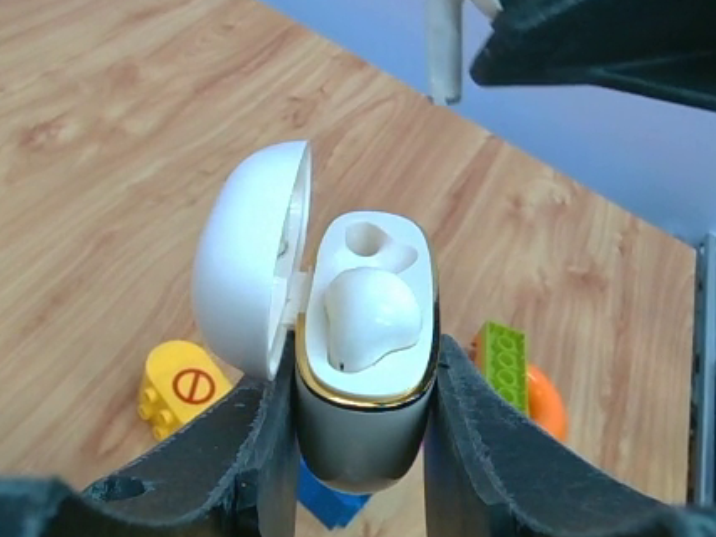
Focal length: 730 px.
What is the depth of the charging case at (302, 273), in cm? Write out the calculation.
Real size ≈ 4.8 cm
Opposite edges: (226, 182), (425, 420)
Apparent size = √((425 − 226)² + (420 − 182)²) = 310 px
Distance from the camera = focal length × real size / apparent size = 730 × 4.8 / 310 = 11.3 cm
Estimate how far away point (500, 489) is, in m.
0.077
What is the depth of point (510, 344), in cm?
52.8
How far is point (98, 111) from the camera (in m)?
0.589
